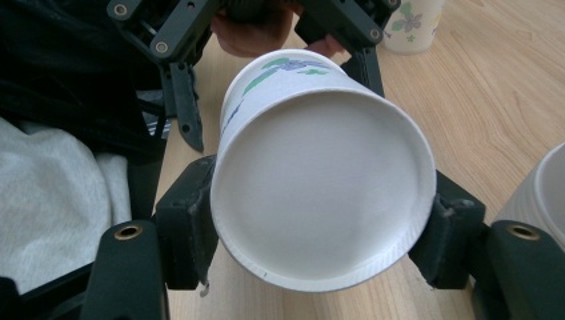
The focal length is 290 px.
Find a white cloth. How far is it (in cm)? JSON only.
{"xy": [63, 186], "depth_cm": 28.4}
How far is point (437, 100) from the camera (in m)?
0.278
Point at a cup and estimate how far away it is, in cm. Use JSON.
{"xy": [323, 192], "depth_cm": 7.1}
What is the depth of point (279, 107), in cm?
6.5
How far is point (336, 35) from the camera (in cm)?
15.5
